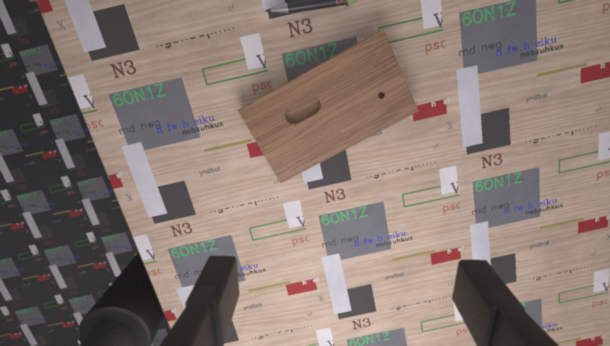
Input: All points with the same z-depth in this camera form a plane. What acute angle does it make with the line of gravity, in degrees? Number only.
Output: 73
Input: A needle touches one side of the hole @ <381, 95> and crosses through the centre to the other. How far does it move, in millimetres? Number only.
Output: 7
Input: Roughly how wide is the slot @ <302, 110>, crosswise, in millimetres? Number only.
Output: 20
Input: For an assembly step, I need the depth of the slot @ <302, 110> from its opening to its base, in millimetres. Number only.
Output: 8
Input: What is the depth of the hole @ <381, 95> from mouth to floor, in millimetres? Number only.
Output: 7
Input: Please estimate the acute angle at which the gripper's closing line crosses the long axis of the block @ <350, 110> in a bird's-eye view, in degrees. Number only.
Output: 28
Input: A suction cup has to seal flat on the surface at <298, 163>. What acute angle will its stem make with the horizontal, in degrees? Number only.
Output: 90
